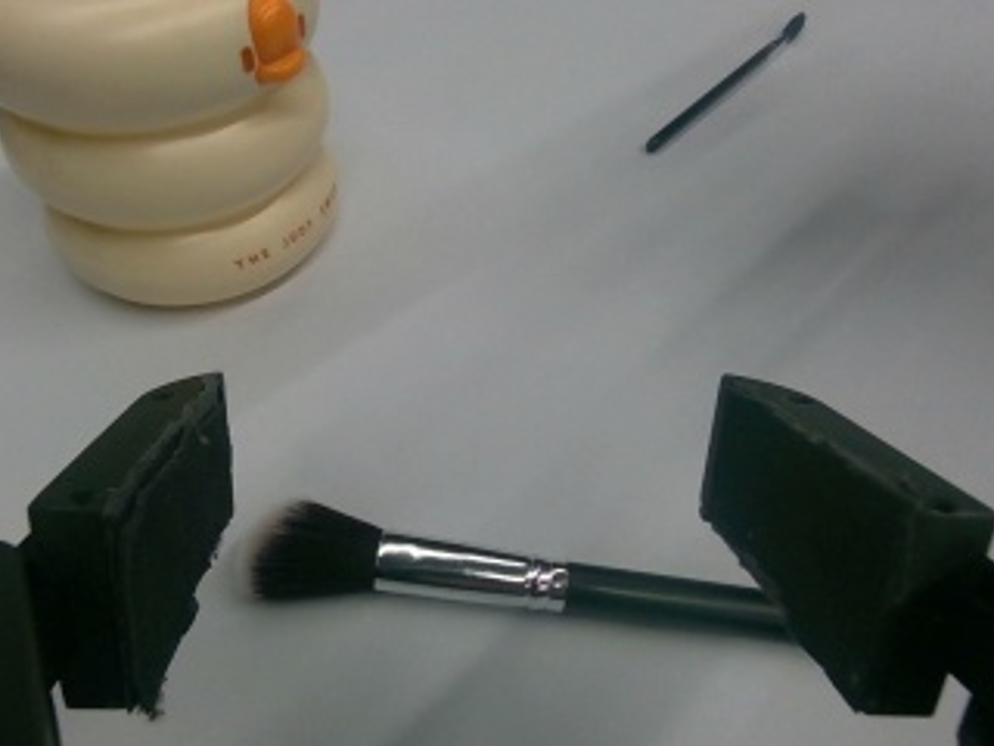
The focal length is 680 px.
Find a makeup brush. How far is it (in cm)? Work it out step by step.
Position in the image: (324, 554)
Endpoints: (257, 547), (709, 582)
Span in the image = sqrt((709 - 257)**2 + (582 - 547)**2) = 453 px
Actual span ~ 11.6 cm
Depth = focal length * actual span / span in the image = 680 * 11.6 / 453 = 17.4 cm
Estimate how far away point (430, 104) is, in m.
0.32
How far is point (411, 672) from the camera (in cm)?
16.1
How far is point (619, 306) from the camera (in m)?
0.24
